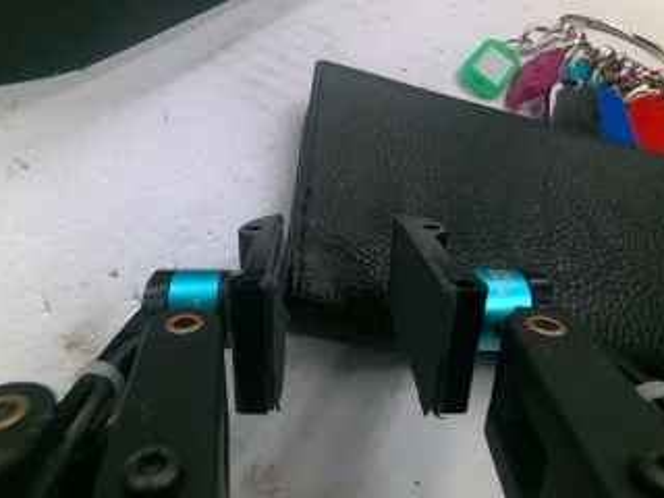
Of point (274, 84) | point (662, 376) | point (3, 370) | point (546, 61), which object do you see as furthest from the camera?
point (546, 61)

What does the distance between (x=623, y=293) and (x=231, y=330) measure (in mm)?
110

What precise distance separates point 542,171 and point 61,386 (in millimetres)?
152

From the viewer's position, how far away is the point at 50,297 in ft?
0.343

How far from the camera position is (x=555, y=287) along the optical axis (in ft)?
0.399

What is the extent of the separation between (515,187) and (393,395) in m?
0.075

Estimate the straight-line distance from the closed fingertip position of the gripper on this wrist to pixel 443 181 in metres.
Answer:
0.048

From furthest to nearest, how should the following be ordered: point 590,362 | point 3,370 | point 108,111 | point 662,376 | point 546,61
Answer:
point 546,61 > point 108,111 > point 662,376 > point 3,370 > point 590,362

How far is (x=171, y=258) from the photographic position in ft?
0.393

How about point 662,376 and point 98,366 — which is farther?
point 662,376

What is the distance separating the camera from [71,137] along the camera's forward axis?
13.3 centimetres

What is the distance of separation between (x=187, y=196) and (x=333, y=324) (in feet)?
0.206

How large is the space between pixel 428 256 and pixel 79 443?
0.061 meters

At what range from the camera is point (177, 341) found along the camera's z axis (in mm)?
65

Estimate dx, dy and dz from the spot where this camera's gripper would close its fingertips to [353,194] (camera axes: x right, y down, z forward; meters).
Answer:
(0.005, -0.022, 0.009)

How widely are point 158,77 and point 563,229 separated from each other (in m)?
0.144

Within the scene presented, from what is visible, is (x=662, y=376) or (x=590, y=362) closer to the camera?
(x=590, y=362)

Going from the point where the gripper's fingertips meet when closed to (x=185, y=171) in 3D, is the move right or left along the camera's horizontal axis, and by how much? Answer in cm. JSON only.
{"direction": "left", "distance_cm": 4.7}

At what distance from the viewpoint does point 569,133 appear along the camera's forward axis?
0.564 ft

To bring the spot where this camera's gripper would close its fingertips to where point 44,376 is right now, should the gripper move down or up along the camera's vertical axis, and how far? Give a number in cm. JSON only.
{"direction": "down", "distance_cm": 2.1}

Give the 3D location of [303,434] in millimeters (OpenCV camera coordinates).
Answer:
(-7, 43, 104)

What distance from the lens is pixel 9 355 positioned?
95mm

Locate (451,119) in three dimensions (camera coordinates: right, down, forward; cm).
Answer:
(4.1, -4.5, 16.0)

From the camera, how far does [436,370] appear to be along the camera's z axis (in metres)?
0.077

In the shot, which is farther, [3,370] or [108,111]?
[108,111]

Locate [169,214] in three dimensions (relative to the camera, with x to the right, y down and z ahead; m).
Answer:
(-0.047, -0.010, 0.127)

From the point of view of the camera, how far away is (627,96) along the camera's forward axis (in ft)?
0.699
